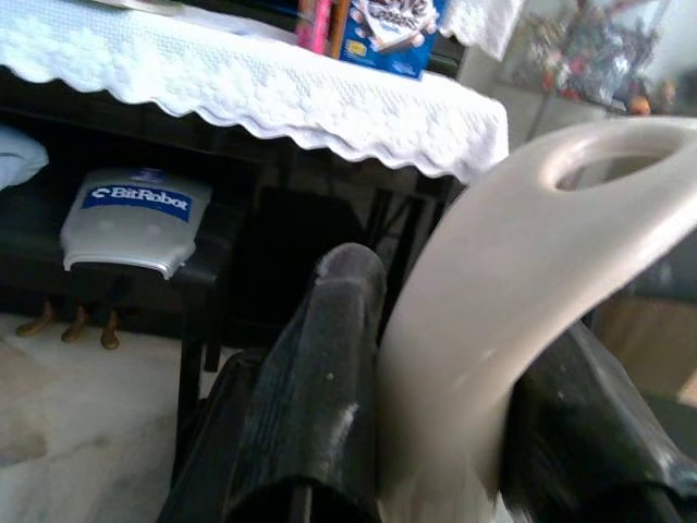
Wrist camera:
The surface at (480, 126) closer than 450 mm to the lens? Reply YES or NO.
NO.
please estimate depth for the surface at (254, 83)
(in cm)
54 cm.
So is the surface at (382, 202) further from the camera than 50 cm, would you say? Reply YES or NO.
YES.
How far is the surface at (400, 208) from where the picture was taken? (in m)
0.81 m.
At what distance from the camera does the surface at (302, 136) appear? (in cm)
57 cm.
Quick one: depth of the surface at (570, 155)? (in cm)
6 cm.
